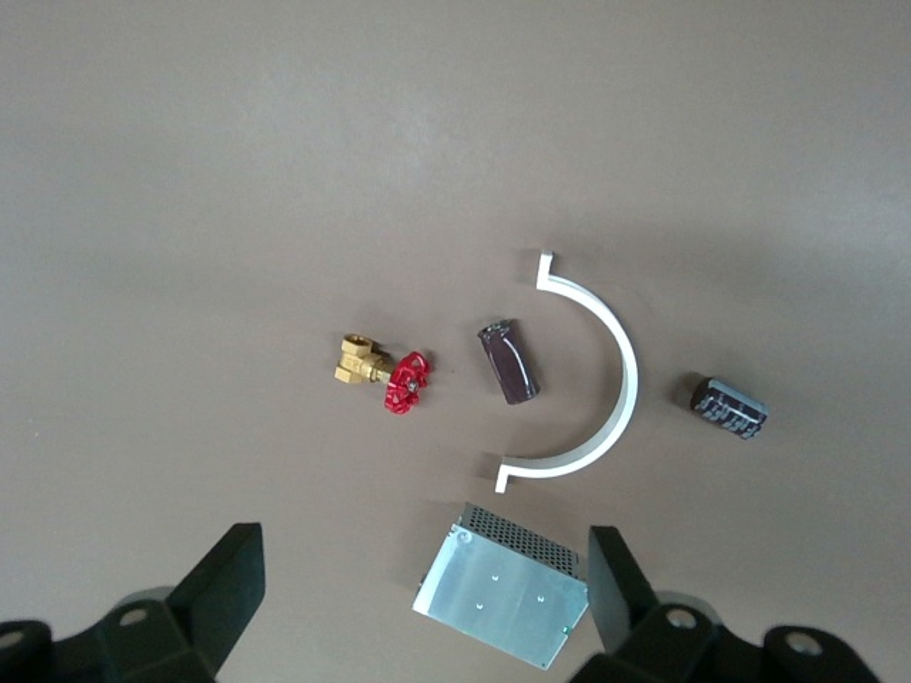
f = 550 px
1. The metal box: how wide in centimeters?
12.8 cm
2. how far away is the dark brown capacitor at [498, 337] from the metal box at [501, 584]
Measure in centimeters.
20.9 cm
